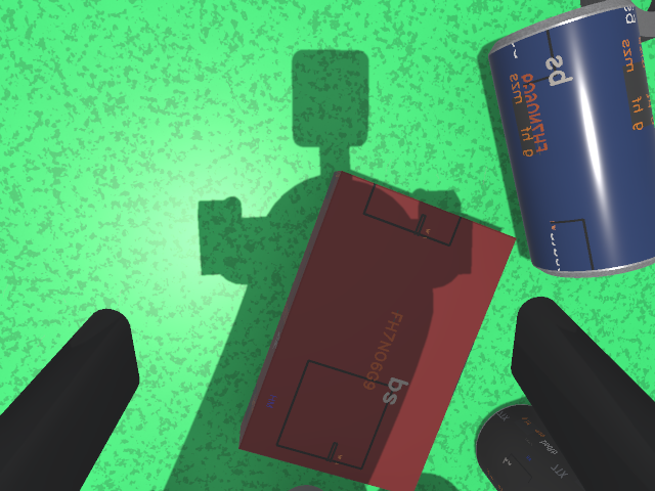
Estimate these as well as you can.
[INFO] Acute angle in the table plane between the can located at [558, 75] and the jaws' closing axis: 76 degrees
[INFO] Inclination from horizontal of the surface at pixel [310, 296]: 0 degrees
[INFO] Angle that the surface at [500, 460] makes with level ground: 90 degrees
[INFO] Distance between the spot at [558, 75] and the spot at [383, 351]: 0.156 m
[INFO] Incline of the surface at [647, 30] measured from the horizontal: 0 degrees
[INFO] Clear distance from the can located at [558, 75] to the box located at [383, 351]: 0.006 m
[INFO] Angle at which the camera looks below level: 79 degrees
